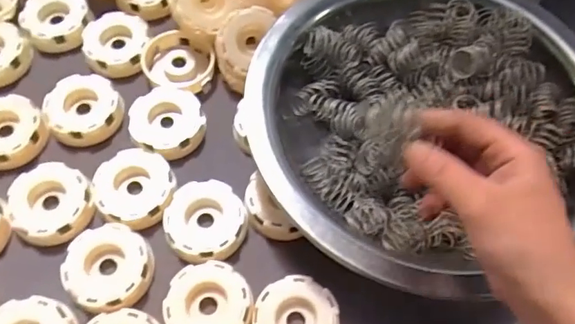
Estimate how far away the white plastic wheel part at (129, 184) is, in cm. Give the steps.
Opposite edges: (92, 183), (177, 183)
Real span: about 7.2 cm
Span in pixels = 177 - 92 = 85 px
Focal length: about 510 px
Distance = focal length * real span / span in pixels = 510 * 7.2 / 85 = 43.2 cm
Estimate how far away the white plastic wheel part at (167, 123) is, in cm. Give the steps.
Opposite edges: (128, 123), (206, 123)
Real span: about 7.2 cm
Span in pixels = 206 - 128 = 78 px
Distance = focal length * real span / span in pixels = 510 * 7.2 / 78 = 47.1 cm
